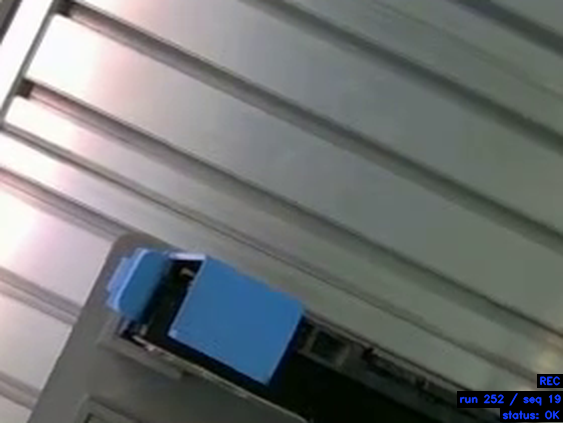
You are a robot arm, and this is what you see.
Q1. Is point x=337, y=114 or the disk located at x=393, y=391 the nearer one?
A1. disk located at x=393, y=391

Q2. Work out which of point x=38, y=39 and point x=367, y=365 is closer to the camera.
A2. point x=367, y=365

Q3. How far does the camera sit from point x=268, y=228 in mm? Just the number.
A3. 347

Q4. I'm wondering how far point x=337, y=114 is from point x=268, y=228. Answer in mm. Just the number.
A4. 58

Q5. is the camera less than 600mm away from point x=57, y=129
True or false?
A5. True.

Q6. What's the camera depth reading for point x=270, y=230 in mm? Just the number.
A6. 347

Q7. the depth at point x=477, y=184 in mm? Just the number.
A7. 364

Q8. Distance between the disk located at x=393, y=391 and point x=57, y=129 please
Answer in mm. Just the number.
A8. 208

